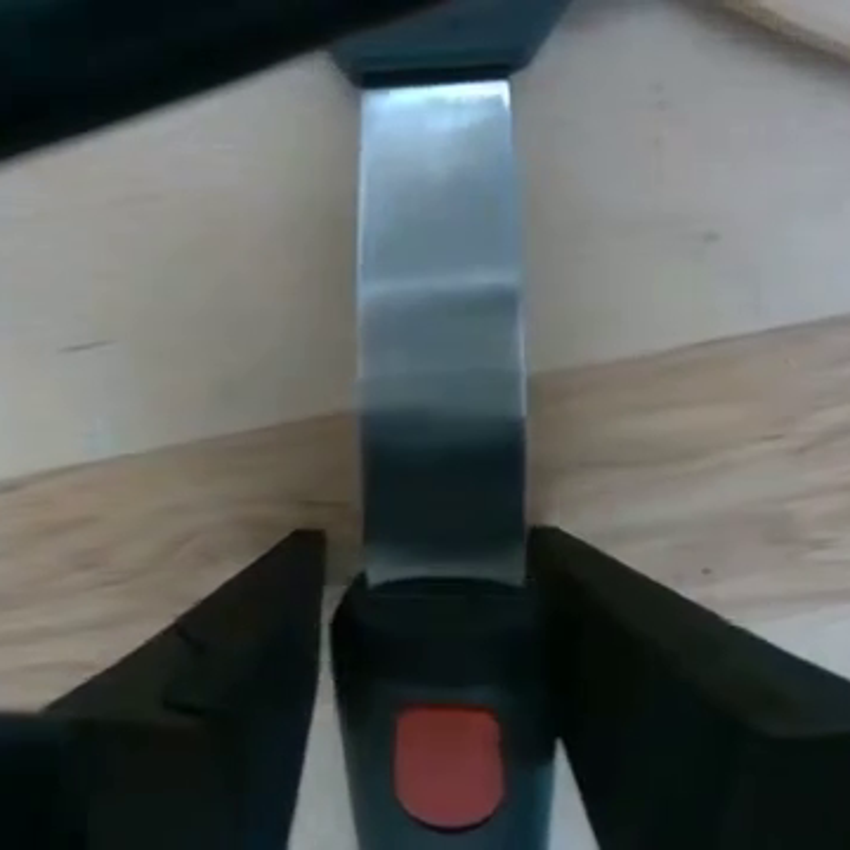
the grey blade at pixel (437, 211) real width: 17mm.
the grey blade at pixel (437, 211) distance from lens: 77mm.
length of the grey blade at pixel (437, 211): 50mm.
